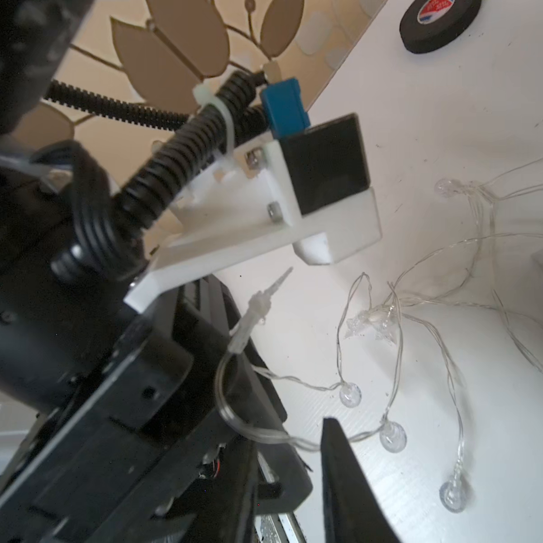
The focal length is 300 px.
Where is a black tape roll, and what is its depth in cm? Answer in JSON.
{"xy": [424, 38], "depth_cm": 35.7}
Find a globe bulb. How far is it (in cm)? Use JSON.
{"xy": [351, 394], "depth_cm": 28.1}
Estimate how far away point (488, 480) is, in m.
0.206
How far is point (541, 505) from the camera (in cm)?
18.7
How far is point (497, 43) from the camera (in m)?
0.312
